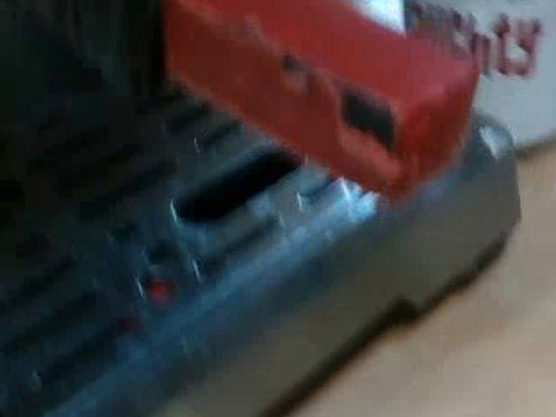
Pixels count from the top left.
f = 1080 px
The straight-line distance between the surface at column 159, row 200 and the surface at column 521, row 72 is 18.5cm.
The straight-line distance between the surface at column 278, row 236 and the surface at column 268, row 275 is 2.0cm.
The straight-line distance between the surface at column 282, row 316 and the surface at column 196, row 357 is 3.4cm.
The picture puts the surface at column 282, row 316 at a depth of 33.3cm.
